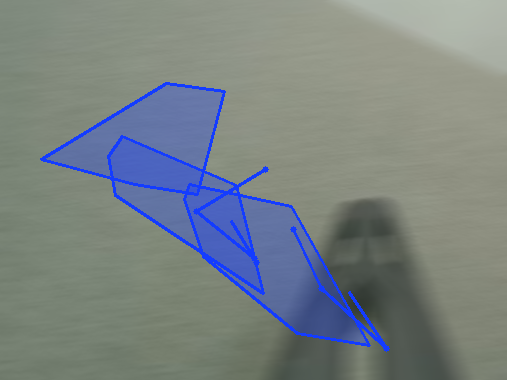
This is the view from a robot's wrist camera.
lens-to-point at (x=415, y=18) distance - 57.4 centimeters
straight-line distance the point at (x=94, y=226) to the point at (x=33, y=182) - 3.6 centimeters
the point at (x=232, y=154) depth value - 22.6 centimeters
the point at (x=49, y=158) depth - 21.4 centimeters
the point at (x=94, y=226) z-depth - 19.3 centimeters
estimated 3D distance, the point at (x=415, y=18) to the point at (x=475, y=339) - 53.7 centimeters
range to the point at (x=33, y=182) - 20.5 centimeters
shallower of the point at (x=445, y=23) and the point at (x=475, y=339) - the point at (x=475, y=339)
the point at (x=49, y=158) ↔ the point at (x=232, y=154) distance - 8.2 centimeters
